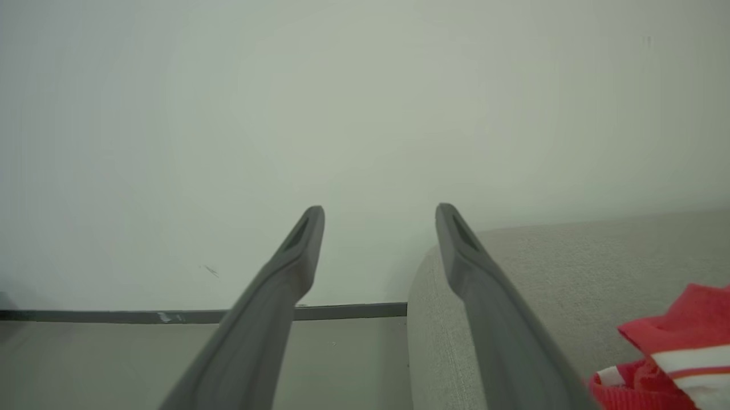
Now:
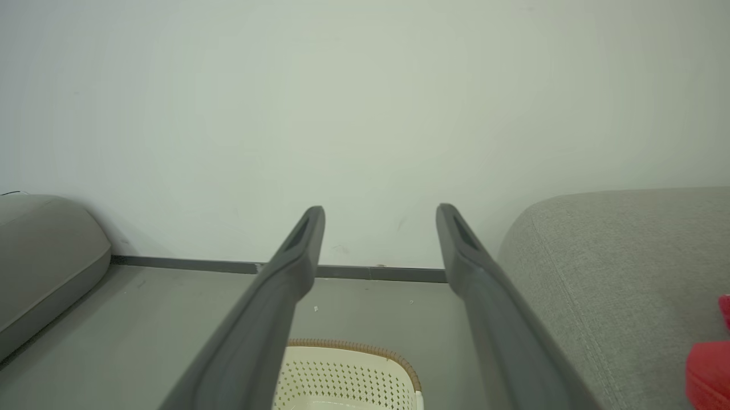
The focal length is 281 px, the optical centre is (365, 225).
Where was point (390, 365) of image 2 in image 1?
out of view
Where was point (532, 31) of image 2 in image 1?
[426, 74]
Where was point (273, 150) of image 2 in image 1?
[169, 187]
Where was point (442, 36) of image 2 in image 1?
[337, 76]
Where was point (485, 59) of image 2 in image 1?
[383, 100]
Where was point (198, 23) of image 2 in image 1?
[67, 51]
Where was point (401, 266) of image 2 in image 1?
[326, 304]
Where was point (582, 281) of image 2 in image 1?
[468, 346]
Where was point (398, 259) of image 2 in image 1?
[322, 297]
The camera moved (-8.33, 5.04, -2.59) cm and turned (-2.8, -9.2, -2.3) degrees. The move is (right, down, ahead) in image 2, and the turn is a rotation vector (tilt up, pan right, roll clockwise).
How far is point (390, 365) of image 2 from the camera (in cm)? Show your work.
Match in image 1: out of view, so can't triangulate
Depth by eye: about 44.6 cm
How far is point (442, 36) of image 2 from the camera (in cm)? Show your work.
Match in image 1: (337, 76)
Lens distortion: small
Without the rotation = (337, 76) rotated by (2.8, 9.2, 2.3) degrees = (389, 58)
Shift in x = 389 - 442 = -53 px
Pixels from centre = 389 - 365 = 24 px
Depth = (focal length * move right - pixels from centre * move ahead) / shift = (281 * (-8.33) - 24 * (-2.59)) / (-53) = (-2340.73 - (-62.16)) / (-53) = -2278.57 / (-53) = 43.0 cm
